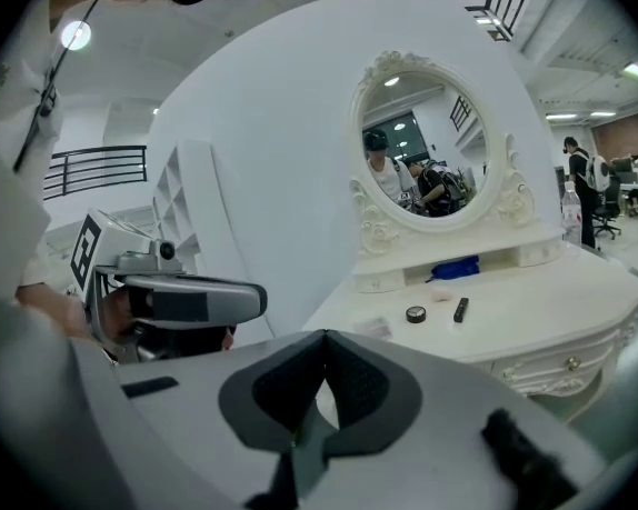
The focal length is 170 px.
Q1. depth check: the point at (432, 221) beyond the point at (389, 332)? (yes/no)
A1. yes

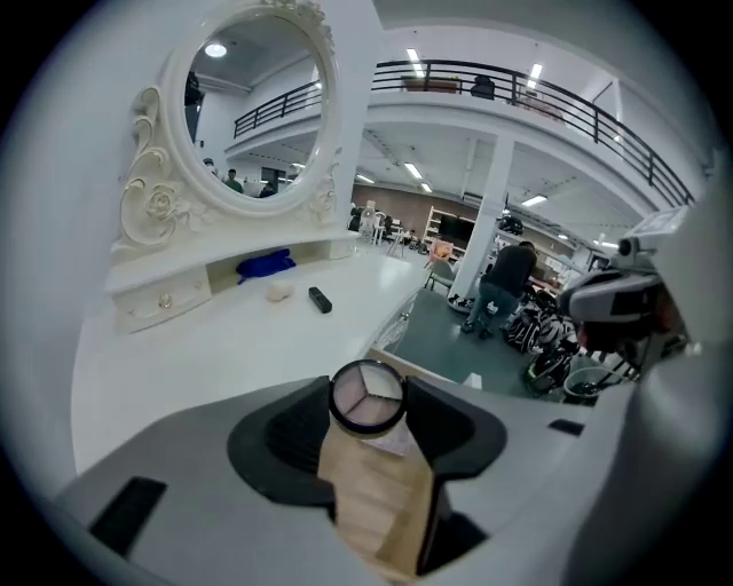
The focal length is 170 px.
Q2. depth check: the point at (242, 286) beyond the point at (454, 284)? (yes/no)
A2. no

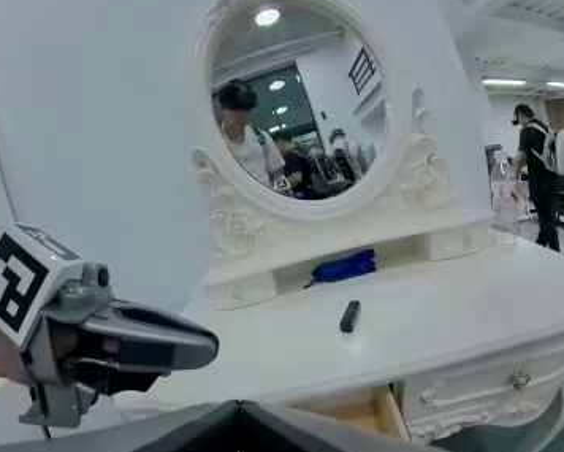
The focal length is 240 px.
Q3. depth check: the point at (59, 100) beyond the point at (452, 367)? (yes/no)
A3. yes

